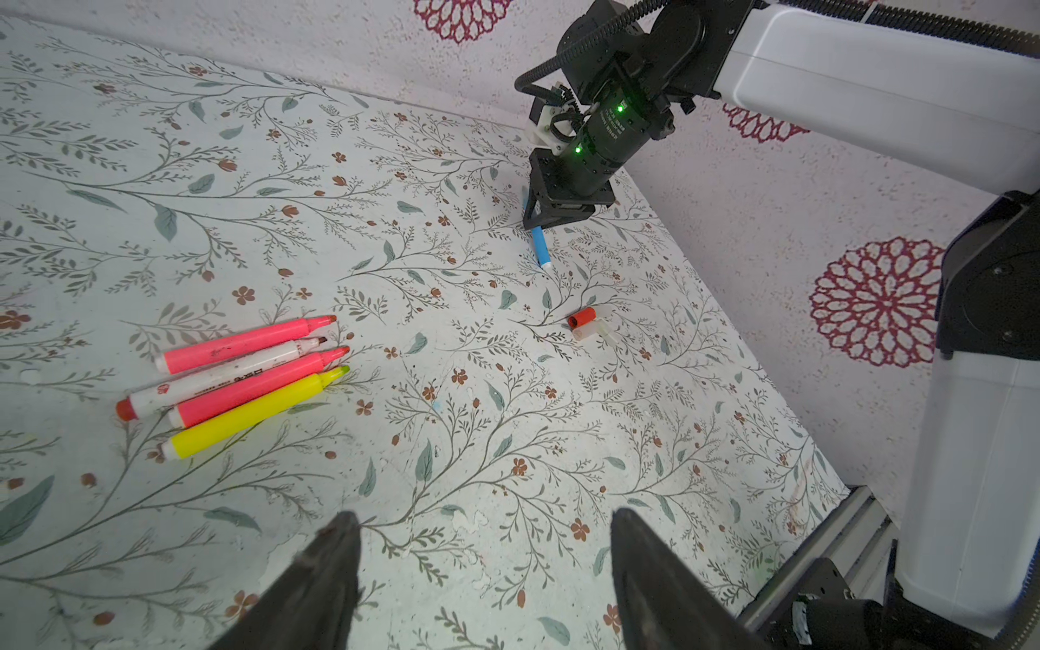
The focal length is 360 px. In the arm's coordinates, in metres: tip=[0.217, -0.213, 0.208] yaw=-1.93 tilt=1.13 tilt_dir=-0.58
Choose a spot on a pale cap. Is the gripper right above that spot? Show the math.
Pale cap: at (583, 333)
Going straight down, the gripper lands at: (358, 576)
Error right in the picture ≈ 0.221 m
Error up in the picture ≈ 0.235 m
Picture right, in the arm's axes = (cos(yaw), sin(yaw)) = (cos(-1.93), sin(-1.93)) = (-0.352, -0.936)
Picture up, in the arm's axes = (-sin(yaw), cos(yaw)) = (0.936, -0.352)
Move = error right × picture right + error up × picture up = 0.221 × (-0.352, -0.936) + 0.235 × (0.936, -0.352) = (0.142, -0.290) m
Goal = tip + move = (0.217, -0.213) + (0.142, -0.290) = (0.359, -0.503) m
Distance to move = √(0.142² + (-0.290)²) = 0.323 m
Lined up (within 0.02 m)? 0.323 ≥ 0.02, so no
